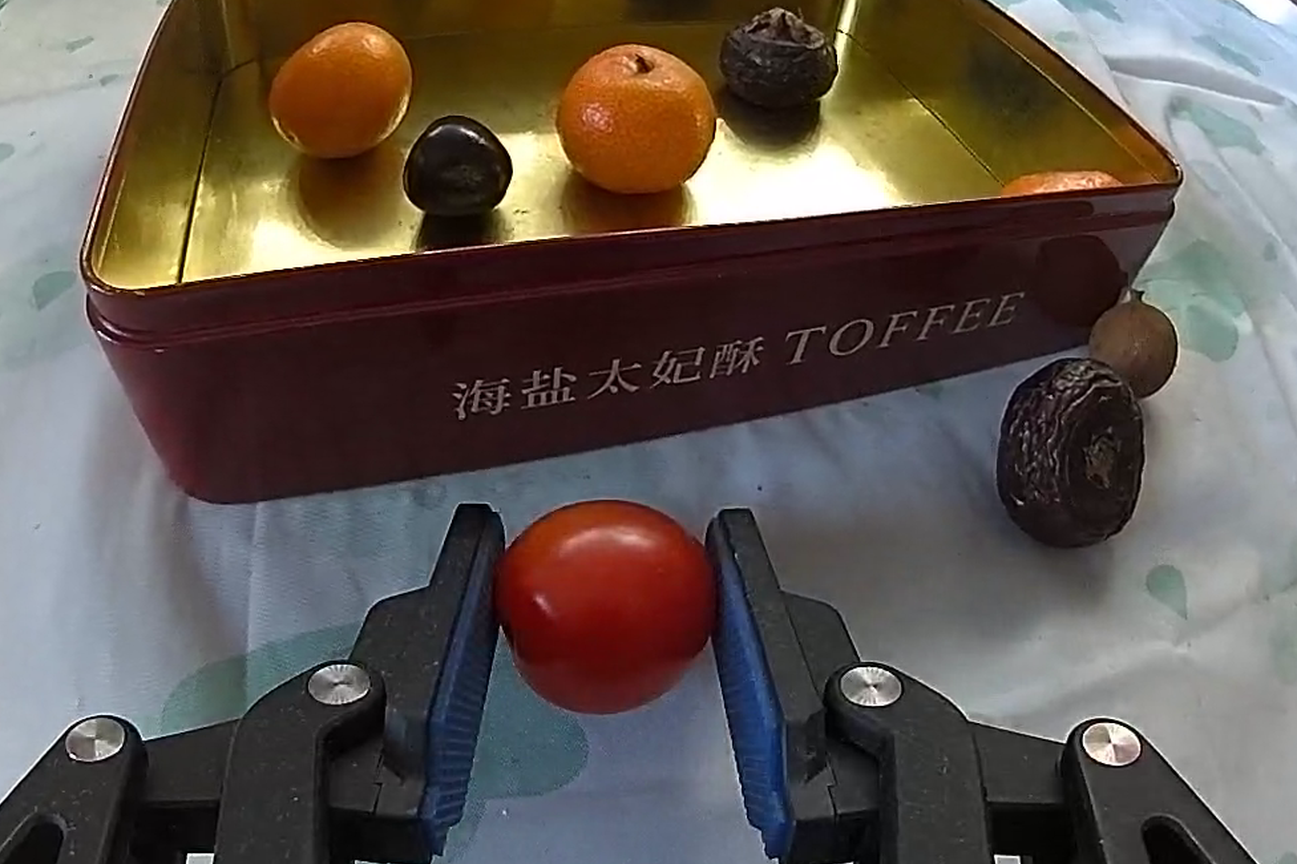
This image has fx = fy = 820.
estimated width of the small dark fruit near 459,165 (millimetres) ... 25
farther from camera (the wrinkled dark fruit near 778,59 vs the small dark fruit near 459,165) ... wrinkled dark fruit
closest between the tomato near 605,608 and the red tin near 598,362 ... tomato
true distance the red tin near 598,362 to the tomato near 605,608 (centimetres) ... 4.8
